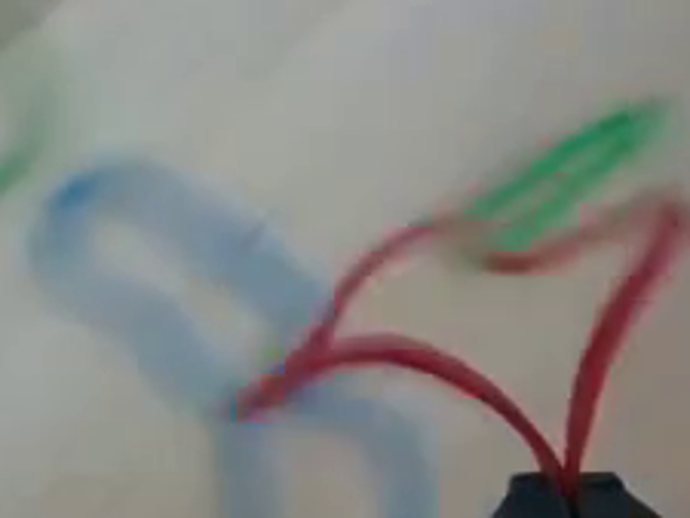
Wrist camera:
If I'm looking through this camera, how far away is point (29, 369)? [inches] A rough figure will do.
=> Approximately 9 in.
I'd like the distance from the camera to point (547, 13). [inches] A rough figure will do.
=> Approximately 12 in.
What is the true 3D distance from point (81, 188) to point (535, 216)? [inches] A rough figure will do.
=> Approximately 5 in.
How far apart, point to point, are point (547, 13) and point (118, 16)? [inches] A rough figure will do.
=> Approximately 5 in.
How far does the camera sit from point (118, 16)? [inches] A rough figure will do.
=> Approximately 10 in.
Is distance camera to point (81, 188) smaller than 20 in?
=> Yes.
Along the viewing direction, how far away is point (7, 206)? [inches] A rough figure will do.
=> Approximately 9 in.
